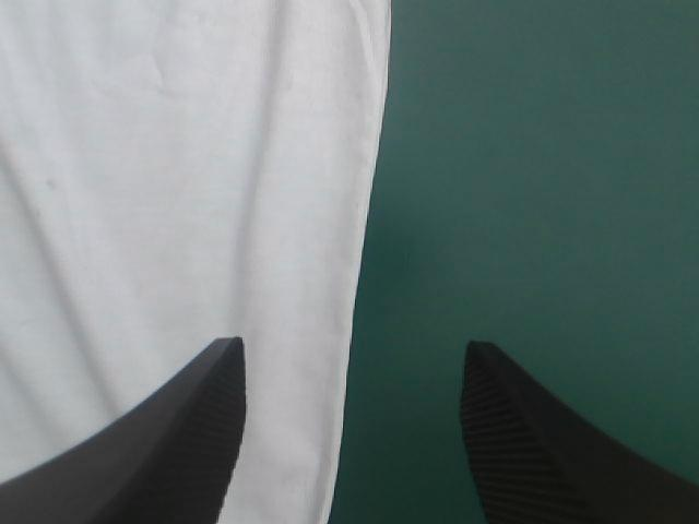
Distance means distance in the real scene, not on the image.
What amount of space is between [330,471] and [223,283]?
0.108 meters

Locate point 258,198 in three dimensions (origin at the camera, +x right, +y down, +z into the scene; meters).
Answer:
(-0.042, -0.018, 0.251)

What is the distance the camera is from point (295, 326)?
25.6cm

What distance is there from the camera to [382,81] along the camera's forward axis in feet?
0.817

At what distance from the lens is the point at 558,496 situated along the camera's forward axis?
72mm

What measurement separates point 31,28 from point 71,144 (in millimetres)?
54

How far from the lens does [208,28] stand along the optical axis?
0.246 m

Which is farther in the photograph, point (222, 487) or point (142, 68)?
point (142, 68)

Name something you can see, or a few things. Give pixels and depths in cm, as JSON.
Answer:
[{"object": "T-shirt", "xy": [164, 198], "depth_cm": 25.3}]

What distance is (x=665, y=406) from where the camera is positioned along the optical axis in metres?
0.266

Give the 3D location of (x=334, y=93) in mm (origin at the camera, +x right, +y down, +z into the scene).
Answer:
(-6, -66, 249)

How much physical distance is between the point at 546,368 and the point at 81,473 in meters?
0.237

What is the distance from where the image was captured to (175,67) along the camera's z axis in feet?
0.814

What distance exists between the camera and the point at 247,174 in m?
0.251

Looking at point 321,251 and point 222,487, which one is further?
point 321,251

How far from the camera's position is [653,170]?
0.254m

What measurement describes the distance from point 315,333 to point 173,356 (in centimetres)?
6.8
